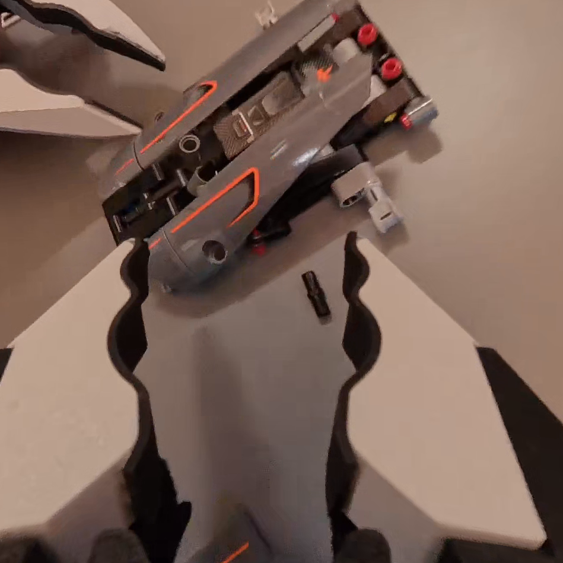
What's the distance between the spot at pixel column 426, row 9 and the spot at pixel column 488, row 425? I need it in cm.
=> 15.3cm
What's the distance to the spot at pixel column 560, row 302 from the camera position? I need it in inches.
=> 5.7in
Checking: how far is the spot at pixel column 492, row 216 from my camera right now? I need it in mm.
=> 154mm
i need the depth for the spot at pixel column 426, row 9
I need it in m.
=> 0.173m
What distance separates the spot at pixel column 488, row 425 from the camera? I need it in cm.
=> 7.8cm
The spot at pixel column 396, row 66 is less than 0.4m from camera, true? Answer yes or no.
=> yes
